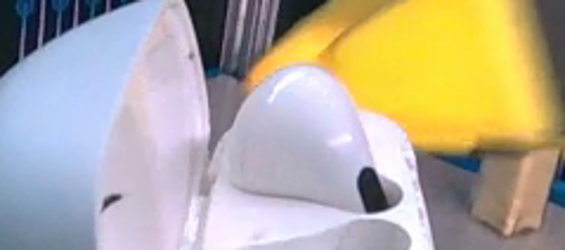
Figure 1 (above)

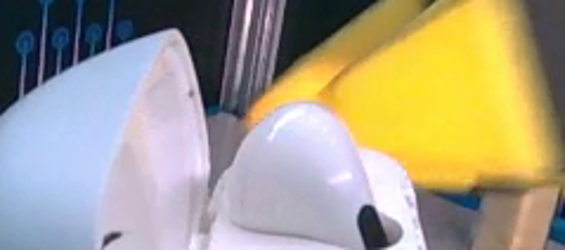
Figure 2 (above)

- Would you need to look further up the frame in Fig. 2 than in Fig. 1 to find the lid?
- no
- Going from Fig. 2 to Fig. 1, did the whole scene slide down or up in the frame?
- up
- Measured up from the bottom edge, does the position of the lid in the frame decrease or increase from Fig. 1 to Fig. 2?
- decrease
